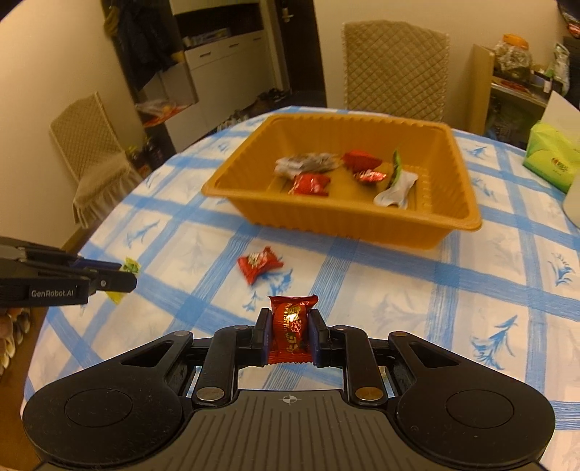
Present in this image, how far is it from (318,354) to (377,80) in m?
1.15

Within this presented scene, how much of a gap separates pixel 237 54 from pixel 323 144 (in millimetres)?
2533

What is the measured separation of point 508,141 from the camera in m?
0.85

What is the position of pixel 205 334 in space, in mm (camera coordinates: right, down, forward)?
(-79, 78, 236)

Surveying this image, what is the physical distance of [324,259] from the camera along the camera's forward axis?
272 millimetres

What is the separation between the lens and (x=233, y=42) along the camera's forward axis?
200.9cm

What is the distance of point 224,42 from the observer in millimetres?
1930

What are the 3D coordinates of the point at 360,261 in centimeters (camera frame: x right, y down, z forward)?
(7.1, 1.0, 26.5)

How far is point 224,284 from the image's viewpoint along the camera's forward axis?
271mm

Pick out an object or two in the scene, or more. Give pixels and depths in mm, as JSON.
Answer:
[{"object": "red candy", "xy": [291, 326], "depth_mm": 130}]

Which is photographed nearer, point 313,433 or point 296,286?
point 313,433

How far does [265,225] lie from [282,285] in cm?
8.6

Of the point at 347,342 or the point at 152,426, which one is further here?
the point at 347,342

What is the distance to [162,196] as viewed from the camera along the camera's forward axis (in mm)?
409

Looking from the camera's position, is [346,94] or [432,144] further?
[346,94]

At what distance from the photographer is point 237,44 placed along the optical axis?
205.7 centimetres

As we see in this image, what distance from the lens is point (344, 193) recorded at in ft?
1.10

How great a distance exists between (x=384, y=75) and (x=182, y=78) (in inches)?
68.32
